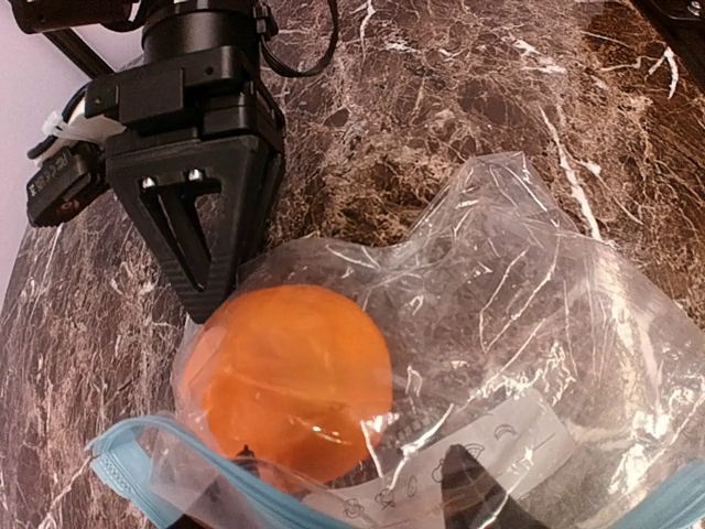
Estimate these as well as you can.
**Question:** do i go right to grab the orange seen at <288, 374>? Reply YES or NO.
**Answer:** NO

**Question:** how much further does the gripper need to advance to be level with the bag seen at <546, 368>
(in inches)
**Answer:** 1.7in

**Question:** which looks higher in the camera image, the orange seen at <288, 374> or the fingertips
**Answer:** The orange seen at <288, 374>

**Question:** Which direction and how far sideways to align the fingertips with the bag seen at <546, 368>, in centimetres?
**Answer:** Right: 7.9cm

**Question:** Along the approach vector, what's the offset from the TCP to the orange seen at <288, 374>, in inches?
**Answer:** 1.3in

